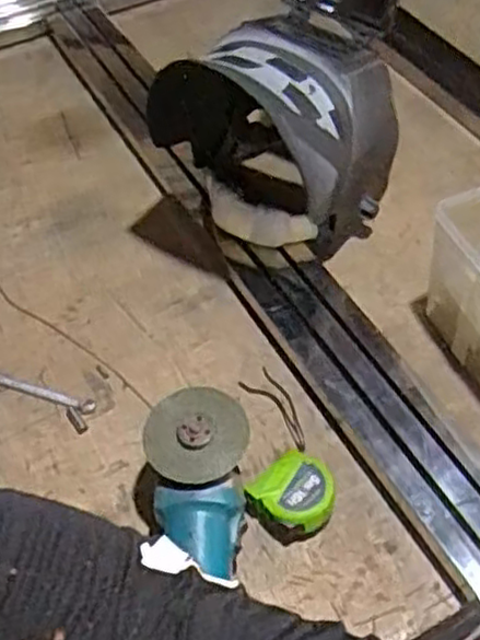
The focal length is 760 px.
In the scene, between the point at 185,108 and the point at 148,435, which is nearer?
the point at 148,435

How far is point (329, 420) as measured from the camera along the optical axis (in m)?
0.735

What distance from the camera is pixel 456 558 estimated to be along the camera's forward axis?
617 millimetres

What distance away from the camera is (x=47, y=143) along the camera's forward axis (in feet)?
3.295

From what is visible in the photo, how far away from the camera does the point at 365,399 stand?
2.335 ft

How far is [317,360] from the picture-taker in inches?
29.41

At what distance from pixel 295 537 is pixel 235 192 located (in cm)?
36.8

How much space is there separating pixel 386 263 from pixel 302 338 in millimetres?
165

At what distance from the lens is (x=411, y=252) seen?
34.20 inches

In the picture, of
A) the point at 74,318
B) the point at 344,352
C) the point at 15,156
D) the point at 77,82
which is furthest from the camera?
the point at 77,82

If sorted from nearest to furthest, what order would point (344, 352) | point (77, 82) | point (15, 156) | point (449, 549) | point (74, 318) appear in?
point (449, 549), point (344, 352), point (74, 318), point (15, 156), point (77, 82)

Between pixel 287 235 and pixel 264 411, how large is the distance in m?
0.200

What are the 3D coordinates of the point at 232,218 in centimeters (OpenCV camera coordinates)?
(-0.8, -11.1, 83.0)

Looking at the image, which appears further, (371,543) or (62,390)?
(62,390)

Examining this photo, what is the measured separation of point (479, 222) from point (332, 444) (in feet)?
1.013

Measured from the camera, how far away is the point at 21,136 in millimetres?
1016

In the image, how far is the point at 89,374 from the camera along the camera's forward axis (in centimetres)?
78.4

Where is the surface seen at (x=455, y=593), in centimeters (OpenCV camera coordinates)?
(17.9, 22.7, 63.1)

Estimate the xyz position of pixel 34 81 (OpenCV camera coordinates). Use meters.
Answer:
(-0.289, -0.337, 1.089)

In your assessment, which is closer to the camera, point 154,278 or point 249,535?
point 249,535

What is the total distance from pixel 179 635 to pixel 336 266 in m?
0.560

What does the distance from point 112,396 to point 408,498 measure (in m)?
0.306

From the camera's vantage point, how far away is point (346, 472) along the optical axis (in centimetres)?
70.0
